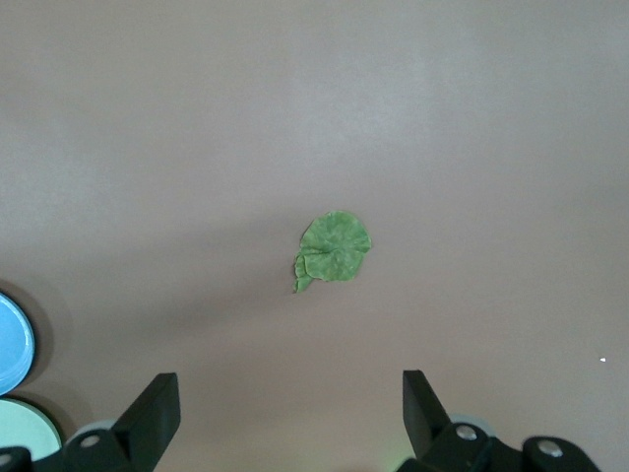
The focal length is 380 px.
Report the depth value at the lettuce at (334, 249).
Looks like 598 millimeters.
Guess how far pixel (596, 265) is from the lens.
I'd say 617 millimeters.
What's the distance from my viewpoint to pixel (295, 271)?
Somewhere near 606 millimeters.
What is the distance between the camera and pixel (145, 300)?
614 millimeters or so.
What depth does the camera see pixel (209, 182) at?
Looks like 581 millimeters.
